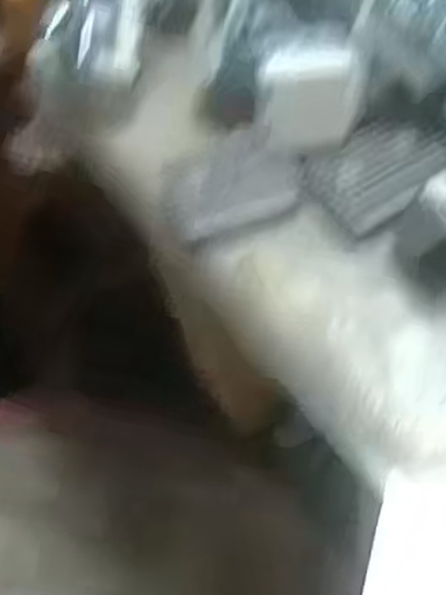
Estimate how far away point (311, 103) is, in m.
0.277
